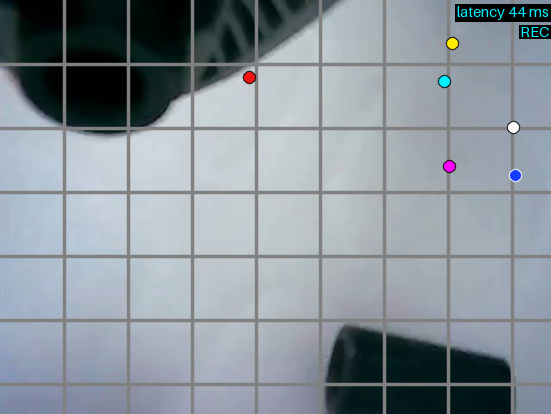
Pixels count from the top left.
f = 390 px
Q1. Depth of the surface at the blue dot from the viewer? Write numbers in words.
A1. Twenty-one centimetres

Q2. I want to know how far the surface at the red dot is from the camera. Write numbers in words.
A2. Nineteen centimetres

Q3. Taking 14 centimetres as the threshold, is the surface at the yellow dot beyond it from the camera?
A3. Yes

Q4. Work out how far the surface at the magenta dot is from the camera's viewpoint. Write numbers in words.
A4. Twenty-one centimetres

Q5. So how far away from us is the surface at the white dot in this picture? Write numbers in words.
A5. Twenty centimetres

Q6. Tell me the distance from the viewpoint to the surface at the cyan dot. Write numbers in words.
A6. Nineteen centimetres

